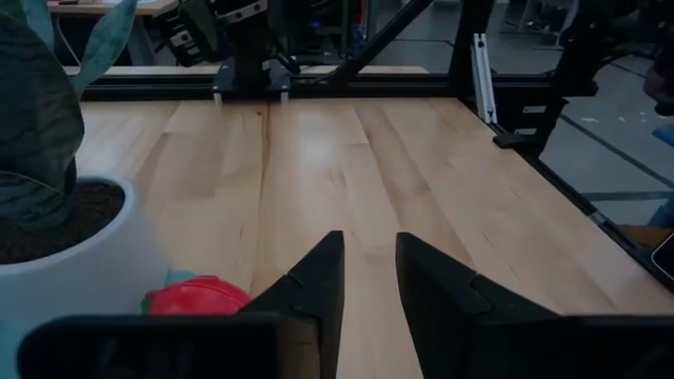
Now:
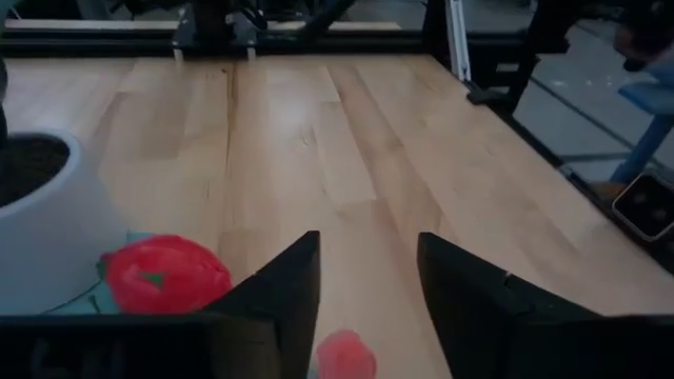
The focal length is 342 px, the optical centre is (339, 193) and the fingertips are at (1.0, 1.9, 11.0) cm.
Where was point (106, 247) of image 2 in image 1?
[150, 285]
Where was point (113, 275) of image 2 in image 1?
[156, 311]
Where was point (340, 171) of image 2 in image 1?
[368, 212]
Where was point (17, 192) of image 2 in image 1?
[80, 233]
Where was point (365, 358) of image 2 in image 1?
out of view
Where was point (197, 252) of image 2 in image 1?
[232, 291]
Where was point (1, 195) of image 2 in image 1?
[67, 235]
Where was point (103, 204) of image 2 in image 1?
[150, 243]
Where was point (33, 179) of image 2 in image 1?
[94, 220]
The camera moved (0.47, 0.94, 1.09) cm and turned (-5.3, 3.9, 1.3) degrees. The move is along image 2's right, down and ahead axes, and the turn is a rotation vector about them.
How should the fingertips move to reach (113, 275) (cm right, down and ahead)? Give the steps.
Same point in image 1: (156, 311)
Lens distortion: small, but the parallax is too slight for a reliable depth
Depth ≈ 18.7 cm
Right of the camera = (x − centre x) × depth ÷ focal length = (113 − 339) × 18.7 ÷ 342 = -12.4 cm
Down from the camera = (y − centre y) × depth ÷ focal length = (275 − 193) × 18.7 ÷ 342 = 4.5 cm
From the fingertips = (right, down, depth) − fingertips = (-12.4, 4.5, 18.7) − (1.0, 1.9, 11.0) = (-13.4, 2.6, 7.7) cm
Between the fingers? no
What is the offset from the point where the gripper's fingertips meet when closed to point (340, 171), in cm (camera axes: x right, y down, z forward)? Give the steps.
Same point in image 1: (368, 212)
Lens distortion: small
With the camera's turn undone = (368, 212) rotated by (5.3, -3.9, -1.3) degrees = (345, 180)
Shift in y = 180 − 171 = 9 px, too small to triangulate
Depth ≈ 33.4 cm
Right of the camera = (x − centre x) × depth ÷ focal length = (340 − 339) × 33.4 ÷ 342 = 0.1 cm
Down from the camera = (y − centre y) × depth ÷ focal length = (171 − 193) × 33.4 ÷ 342 = -2.1 cm
From the fingertips = (right, down, depth) − fingertips = (0.1, -2.1, 33.4) − (1.0, 1.9, 11.0) = (-0.9, -4.0, 22.4) cm
Between the fingers? no
